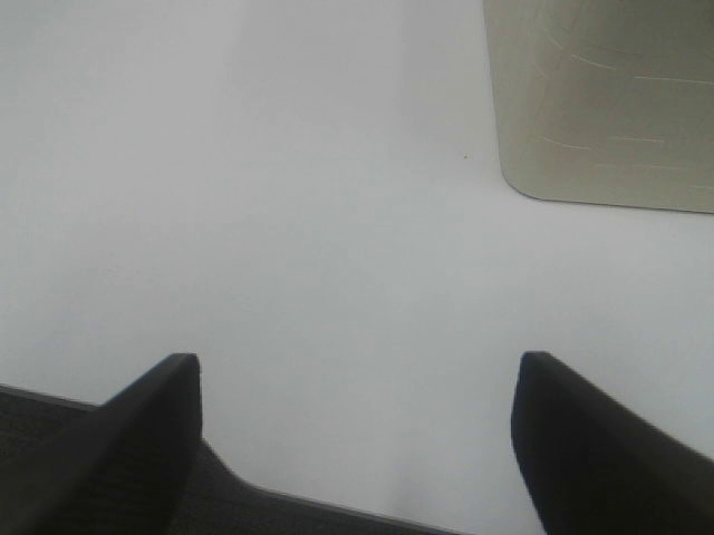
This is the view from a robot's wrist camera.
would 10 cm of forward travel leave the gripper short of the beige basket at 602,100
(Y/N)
Y.
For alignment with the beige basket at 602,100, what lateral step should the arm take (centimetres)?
Right: 14.8 cm.
